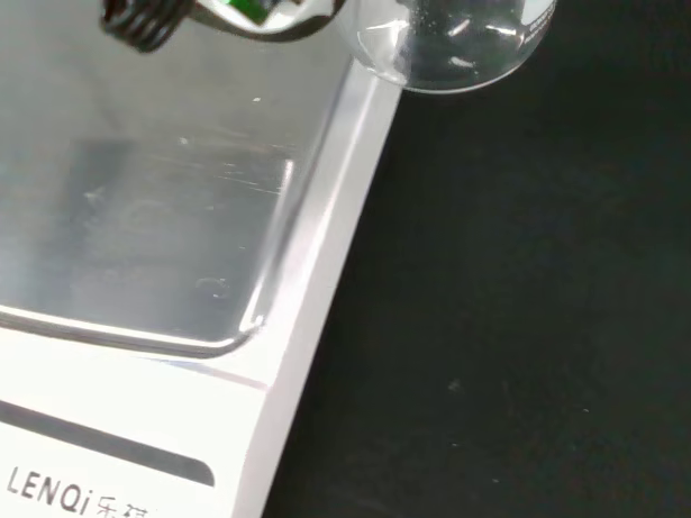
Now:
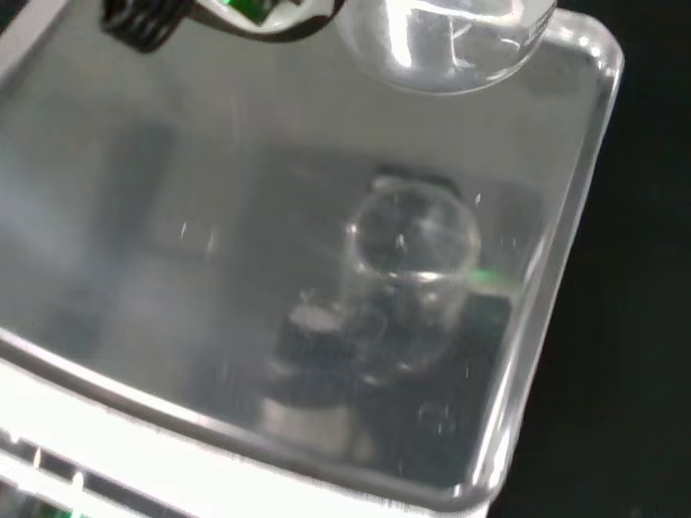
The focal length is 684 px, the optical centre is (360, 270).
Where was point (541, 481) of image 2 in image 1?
[365, 366]
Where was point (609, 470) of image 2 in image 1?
[428, 350]
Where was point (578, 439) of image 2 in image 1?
[400, 326]
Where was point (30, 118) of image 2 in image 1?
out of view
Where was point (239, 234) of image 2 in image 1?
[77, 171]
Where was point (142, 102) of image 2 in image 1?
out of view
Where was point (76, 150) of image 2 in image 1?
out of view
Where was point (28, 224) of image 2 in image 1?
out of view
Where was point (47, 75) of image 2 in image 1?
out of view
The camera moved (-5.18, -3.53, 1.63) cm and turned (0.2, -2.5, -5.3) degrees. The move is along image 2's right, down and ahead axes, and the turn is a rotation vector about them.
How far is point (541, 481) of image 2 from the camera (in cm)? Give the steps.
Same point in image 1: (365, 366)
Lens distortion: small
Corrected for the turn = (365, 366) rotated by (-0.2, 2.5, 5.3) degrees = (386, 370)
Parallax in x = 386 - 541 = -155 px
Pixels from centre = 386 - 360 = 26 px
Depth = (focal length · move right - pixels from centre · move ahead) / parallax = (684 · (-5.18) - 26 · 1.63) / (-155) = (-3543.12 - 42.38) / (-155) = -3585.5 / (-155) = 23.1 cm
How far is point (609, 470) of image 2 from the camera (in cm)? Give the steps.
Same point in image 1: (428, 350)
Lens distortion: small
Corrected for the turn = (428, 350) rotated by (-0.2, 2.5, 5.3) degrees = (450, 360)
Parallax in x = 450 - 609 = -159 px
Pixels from centre = 450 - 360 = 90 px
Depth = (focal length · move right - pixels from centre · move ahead) / parallax = (684 · (-5.18) - 90 · 1.63) / (-159) = (-3543.12 - 146.7) / (-159) = -3689.82 / (-159) = 23.2 cm
